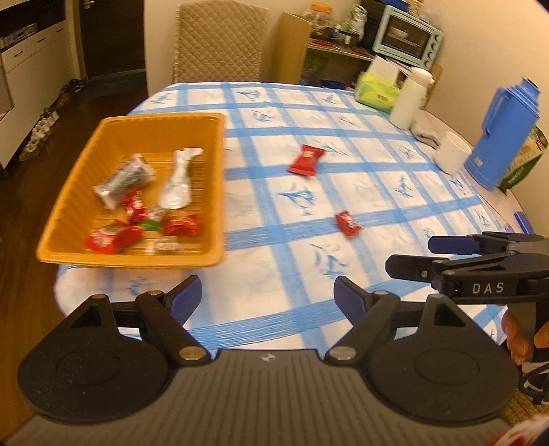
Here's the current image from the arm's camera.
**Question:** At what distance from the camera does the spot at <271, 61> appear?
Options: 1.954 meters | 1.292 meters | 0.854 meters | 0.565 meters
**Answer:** 1.292 meters

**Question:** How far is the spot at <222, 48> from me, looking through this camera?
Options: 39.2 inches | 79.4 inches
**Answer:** 39.2 inches

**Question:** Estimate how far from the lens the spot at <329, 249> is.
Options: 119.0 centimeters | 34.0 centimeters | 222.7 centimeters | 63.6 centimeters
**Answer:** 34.0 centimeters

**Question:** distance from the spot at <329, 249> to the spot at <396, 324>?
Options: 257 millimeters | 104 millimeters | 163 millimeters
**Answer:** 257 millimeters

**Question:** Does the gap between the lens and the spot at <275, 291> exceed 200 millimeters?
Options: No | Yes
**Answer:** Yes

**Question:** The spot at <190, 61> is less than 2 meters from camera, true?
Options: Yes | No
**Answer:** Yes

